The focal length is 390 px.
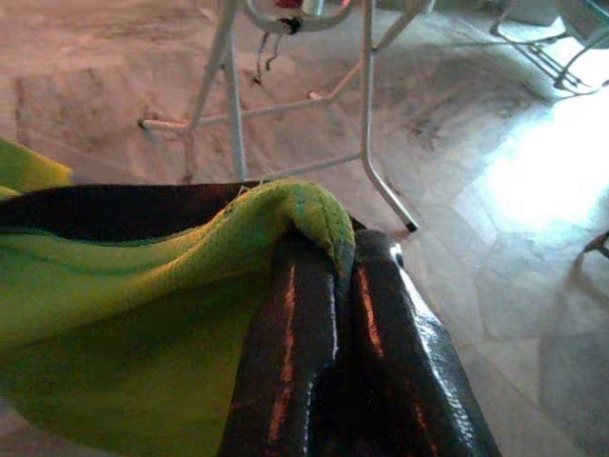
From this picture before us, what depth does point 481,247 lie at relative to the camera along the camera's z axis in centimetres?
105.3

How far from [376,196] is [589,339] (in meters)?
0.630

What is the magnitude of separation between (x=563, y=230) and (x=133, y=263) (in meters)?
1.368

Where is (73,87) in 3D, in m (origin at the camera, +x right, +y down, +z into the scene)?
(-0.643, -0.390, 1.062)

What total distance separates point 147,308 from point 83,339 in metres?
0.024

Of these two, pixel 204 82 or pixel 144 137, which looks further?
pixel 144 137

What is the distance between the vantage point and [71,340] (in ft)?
0.332

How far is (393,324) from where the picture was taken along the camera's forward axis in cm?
6.0

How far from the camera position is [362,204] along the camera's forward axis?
3.398ft

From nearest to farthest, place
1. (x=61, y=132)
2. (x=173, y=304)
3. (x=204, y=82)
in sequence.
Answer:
(x=173, y=304), (x=204, y=82), (x=61, y=132)

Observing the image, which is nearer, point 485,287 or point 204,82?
point 204,82

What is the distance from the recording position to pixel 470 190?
1187mm

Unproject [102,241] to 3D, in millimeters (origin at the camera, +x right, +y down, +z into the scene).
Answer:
(-53, 3, 100)

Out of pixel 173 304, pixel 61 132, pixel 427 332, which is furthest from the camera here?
pixel 61 132

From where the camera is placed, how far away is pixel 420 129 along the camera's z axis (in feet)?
4.331

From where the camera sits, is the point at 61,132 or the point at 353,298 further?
the point at 61,132

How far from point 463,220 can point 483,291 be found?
0.227 m

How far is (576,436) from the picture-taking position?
813mm

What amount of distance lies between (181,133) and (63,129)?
282 millimetres

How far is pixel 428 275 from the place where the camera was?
95.1cm

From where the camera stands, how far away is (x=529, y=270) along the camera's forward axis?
1040mm

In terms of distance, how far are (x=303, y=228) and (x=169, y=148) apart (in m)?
1.025

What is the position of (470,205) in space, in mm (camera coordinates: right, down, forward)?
(481, -70, 1146)
